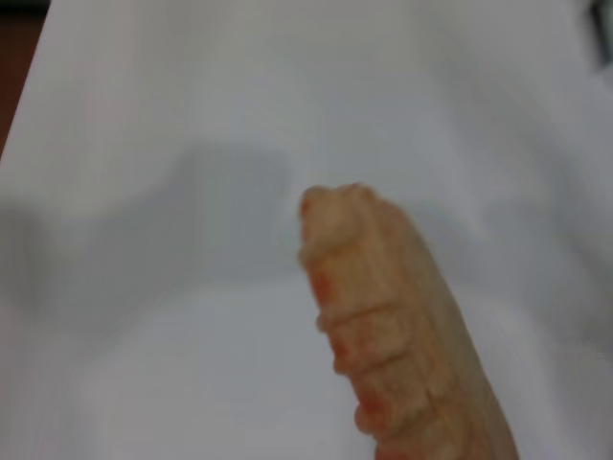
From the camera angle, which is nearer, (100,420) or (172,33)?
(100,420)

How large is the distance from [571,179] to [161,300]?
322 mm

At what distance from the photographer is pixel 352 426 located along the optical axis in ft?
1.02

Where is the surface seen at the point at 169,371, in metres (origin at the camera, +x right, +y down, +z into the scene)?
(-0.079, 0.077, 0.319)

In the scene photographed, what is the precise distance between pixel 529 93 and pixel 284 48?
0.22 meters

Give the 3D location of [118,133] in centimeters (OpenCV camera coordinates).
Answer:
(-14.2, -7.1, 42.5)

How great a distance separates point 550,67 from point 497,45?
53mm

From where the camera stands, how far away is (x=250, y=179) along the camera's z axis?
414 mm

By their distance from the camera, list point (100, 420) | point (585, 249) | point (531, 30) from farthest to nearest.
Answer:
point (531, 30) → point (585, 249) → point (100, 420)

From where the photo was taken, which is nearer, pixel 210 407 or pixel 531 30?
pixel 210 407

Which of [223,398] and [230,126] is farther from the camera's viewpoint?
[230,126]

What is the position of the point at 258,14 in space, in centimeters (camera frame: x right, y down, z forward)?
(-5.1, -20.1, 54.1)

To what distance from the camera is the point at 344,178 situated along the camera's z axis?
42.6 centimetres

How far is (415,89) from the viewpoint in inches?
19.74

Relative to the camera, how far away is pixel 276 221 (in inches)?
15.48

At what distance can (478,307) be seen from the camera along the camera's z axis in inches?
14.60

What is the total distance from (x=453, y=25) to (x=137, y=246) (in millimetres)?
381

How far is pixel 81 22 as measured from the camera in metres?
0.50

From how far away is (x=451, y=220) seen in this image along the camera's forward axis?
0.41 m

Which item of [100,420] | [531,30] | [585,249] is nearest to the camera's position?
[100,420]

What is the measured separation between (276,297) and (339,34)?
0.29 meters

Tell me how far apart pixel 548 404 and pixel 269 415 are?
0.524 feet

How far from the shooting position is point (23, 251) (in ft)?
1.16
